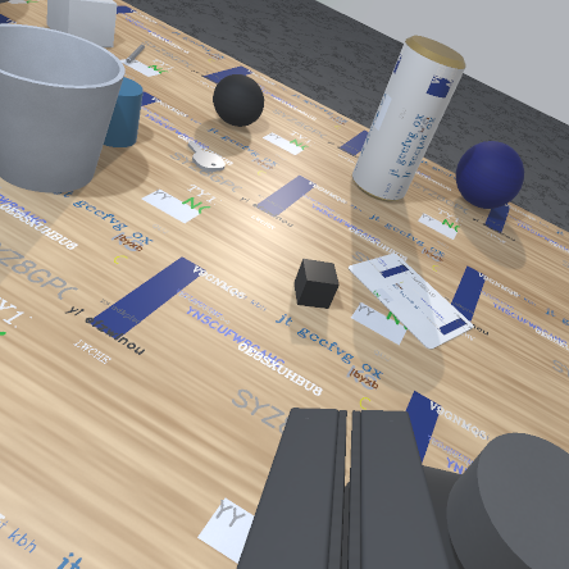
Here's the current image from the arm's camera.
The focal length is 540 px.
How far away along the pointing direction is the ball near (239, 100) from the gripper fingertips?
16.2 in.

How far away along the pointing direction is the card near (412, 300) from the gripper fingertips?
11.3 in.

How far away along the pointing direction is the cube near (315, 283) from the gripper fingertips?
9.4 in.

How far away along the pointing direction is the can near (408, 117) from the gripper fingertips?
14.8 in.

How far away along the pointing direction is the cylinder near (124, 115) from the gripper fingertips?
12.9 in.

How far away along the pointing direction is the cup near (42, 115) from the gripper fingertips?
9.1 in.

